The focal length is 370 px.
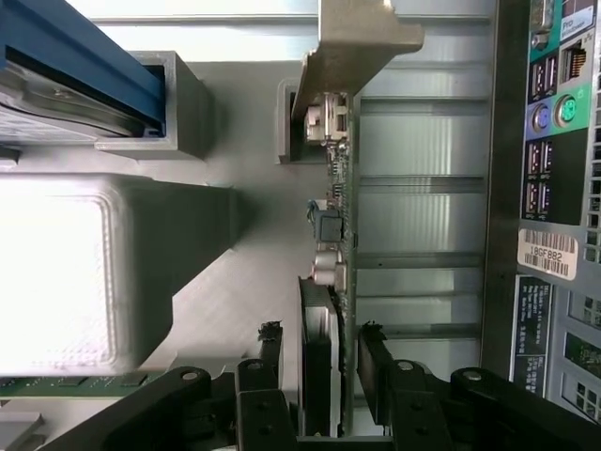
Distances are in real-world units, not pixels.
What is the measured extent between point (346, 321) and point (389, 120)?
0.116m

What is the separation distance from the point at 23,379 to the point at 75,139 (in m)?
0.121

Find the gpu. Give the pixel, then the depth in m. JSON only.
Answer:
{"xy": [328, 268], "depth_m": 0.120}

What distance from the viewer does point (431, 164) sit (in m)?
0.191

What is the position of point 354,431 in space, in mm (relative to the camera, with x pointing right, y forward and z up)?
(31, 207, -114)

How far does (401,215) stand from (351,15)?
0.141 meters

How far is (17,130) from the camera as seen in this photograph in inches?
5.17

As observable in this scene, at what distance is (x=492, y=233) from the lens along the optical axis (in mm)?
179

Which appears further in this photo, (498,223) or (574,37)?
(498,223)

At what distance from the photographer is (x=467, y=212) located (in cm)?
19.4

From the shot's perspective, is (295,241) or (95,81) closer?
(95,81)

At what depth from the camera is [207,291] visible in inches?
7.62

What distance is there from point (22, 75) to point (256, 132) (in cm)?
11.4

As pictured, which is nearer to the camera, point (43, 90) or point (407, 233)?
point (43, 90)

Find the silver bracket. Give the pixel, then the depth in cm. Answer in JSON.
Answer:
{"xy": [362, 38], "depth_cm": 6.5}

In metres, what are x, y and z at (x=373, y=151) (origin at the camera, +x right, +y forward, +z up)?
(0.038, 0.191, 0.040)

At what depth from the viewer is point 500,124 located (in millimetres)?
173

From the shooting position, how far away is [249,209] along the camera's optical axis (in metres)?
0.190

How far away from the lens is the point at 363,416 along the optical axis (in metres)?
0.207
